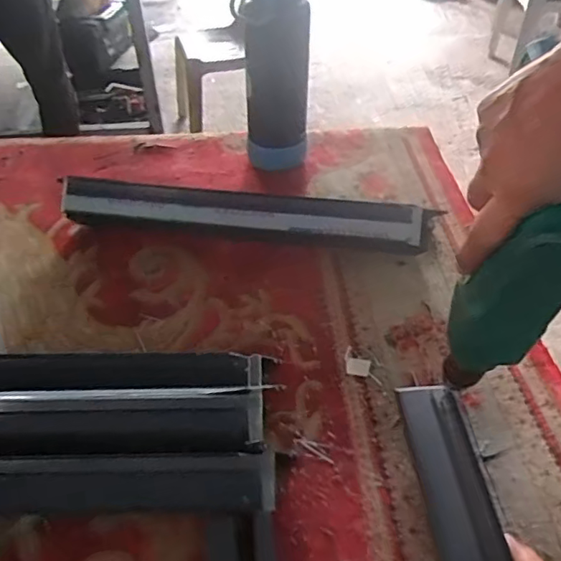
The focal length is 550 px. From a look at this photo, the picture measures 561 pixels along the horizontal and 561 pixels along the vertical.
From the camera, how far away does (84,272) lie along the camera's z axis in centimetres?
70.1

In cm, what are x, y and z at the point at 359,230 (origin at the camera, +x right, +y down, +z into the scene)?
(10.0, -6.3, 69.9)

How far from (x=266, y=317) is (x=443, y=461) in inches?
10.19

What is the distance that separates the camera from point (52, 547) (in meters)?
0.46

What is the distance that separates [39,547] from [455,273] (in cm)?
53.7

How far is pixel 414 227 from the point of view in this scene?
2.282 ft

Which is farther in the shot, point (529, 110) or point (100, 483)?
point (100, 483)

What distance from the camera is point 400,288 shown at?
67.7 cm

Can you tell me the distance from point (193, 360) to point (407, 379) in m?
0.22

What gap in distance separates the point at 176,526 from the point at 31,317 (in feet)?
1.02

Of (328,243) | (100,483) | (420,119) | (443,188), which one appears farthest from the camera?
(420,119)

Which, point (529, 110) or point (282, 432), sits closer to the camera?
point (529, 110)

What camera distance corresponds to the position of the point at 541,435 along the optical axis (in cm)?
51.1

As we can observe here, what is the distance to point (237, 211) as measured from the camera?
727 millimetres

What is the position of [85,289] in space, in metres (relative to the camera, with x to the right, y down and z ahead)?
(-0.241, 0.011, 0.684)

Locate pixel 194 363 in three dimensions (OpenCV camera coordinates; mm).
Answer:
(-86, 83, 556)

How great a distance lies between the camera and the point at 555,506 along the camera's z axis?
45.9cm

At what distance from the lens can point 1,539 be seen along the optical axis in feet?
1.50

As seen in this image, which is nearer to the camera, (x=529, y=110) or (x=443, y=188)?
(x=529, y=110)

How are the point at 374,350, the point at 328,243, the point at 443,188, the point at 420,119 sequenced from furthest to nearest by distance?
the point at 420,119
the point at 443,188
the point at 328,243
the point at 374,350

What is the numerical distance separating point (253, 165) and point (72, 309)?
0.37 metres

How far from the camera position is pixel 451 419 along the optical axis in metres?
0.50

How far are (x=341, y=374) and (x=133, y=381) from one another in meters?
0.21
